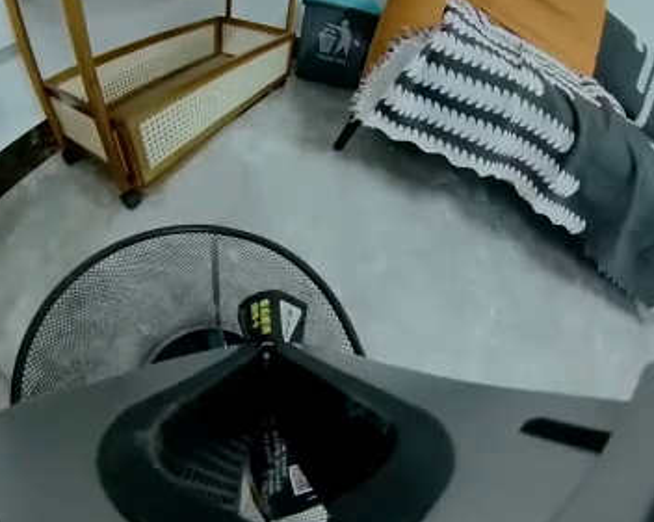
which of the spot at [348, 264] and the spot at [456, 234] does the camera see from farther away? the spot at [456, 234]
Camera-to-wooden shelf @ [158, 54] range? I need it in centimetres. 55.2 centimeters
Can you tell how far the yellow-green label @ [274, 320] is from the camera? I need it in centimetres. 12.3 centimeters
